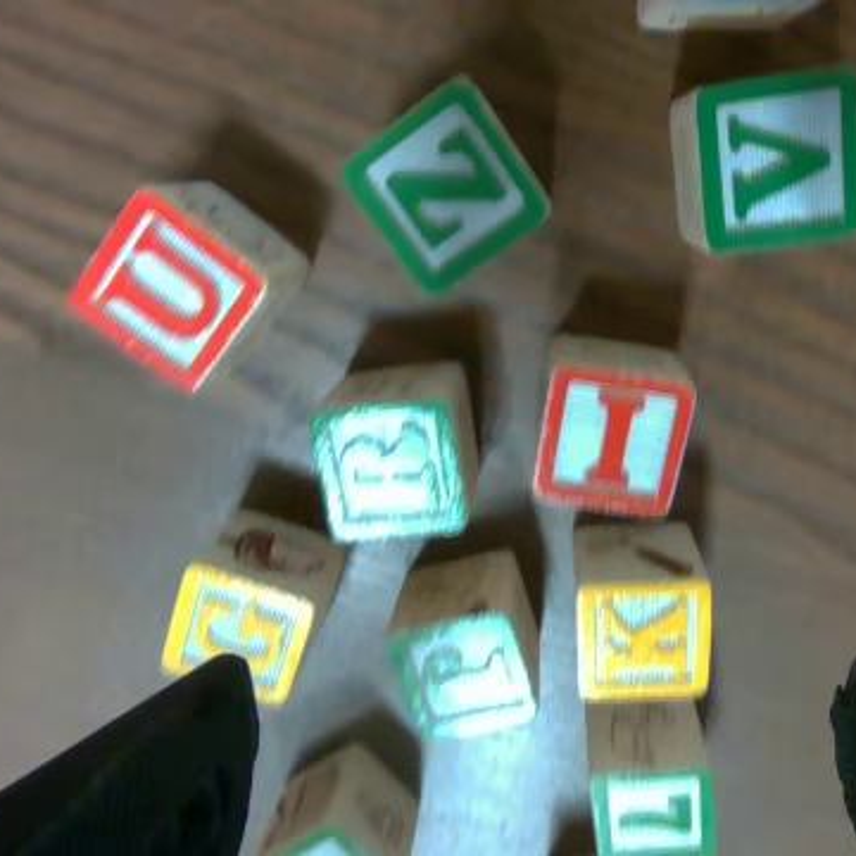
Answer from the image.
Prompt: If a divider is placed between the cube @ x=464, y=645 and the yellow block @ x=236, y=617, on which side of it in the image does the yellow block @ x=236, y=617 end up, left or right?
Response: left

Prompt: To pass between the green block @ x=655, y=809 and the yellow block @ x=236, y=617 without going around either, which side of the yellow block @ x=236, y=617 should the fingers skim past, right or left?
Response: right

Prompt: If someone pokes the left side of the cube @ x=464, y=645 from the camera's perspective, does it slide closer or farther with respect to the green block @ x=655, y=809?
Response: closer

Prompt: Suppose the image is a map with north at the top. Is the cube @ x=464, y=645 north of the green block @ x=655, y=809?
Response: yes

